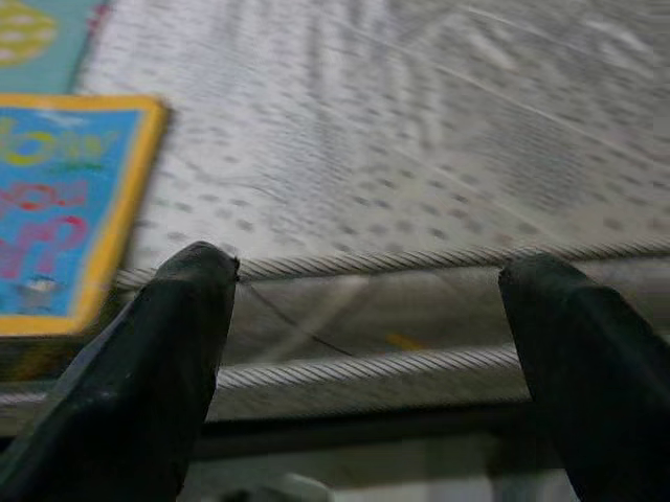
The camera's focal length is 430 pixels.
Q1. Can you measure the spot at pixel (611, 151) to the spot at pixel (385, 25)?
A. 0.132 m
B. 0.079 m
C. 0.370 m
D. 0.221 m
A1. D.

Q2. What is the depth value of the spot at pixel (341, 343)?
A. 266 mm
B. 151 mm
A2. A.

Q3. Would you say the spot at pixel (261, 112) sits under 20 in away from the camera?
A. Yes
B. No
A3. A.

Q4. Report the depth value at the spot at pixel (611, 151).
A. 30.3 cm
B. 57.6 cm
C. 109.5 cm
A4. A.

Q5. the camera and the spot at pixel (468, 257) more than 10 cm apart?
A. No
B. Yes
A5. B.

